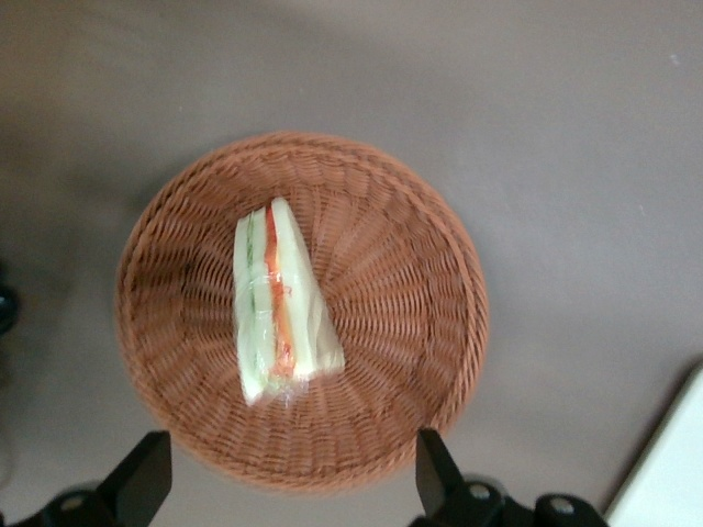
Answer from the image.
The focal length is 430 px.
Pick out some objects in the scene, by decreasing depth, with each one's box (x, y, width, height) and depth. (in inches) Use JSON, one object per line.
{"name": "brown wicker basket", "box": [116, 133, 372, 359], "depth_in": 14.1}
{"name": "wrapped sandwich", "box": [233, 198, 111, 207], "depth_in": 10.4}

